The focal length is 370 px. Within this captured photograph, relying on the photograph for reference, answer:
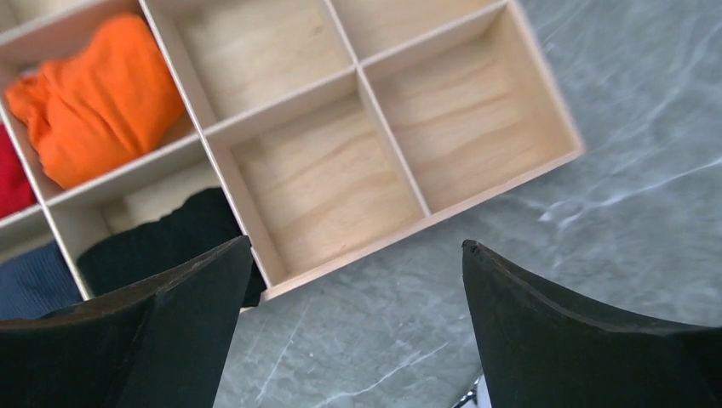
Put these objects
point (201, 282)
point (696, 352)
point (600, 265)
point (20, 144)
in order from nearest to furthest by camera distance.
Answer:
1. point (696, 352)
2. point (201, 282)
3. point (20, 144)
4. point (600, 265)

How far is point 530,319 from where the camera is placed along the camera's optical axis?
0.085 metres

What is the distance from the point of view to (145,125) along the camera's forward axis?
24.7cm

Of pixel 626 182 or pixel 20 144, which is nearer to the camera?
pixel 20 144

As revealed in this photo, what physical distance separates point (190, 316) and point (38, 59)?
27.2 centimetres

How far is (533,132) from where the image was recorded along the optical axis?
0.280 m

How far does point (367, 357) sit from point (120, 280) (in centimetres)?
17.8

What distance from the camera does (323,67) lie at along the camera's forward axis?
0.928ft

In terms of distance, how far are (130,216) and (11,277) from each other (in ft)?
0.248

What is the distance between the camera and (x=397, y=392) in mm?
282

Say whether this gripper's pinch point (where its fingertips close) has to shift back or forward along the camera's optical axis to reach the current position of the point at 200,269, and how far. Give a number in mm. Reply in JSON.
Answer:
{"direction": "back", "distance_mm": 42}

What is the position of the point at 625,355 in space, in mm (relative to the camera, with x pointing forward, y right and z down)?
(54, 38, 23)

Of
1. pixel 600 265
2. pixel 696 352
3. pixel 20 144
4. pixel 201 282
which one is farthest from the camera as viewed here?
pixel 600 265

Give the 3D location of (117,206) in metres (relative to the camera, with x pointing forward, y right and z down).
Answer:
(0.278, -0.190, 0.003)

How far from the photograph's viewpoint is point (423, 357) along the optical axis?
28.2 cm

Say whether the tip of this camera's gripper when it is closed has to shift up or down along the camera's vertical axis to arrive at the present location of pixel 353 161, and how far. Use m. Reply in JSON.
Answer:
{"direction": "up", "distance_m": 0.049}

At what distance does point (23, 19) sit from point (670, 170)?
1.701 ft

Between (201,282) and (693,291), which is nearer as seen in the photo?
(201,282)

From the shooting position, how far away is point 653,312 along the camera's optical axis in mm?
286

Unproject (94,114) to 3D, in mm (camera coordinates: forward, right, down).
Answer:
(235, -176, -57)

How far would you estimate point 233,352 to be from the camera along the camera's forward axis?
0.281m

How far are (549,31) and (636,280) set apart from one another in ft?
0.683

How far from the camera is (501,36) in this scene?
10.40 inches

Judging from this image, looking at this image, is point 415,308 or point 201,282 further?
point 415,308

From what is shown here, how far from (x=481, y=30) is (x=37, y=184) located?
316mm

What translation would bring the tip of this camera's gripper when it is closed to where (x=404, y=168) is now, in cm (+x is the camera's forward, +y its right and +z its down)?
(8.8, 2.9, -4.0)

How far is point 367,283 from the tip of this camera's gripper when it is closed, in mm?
141
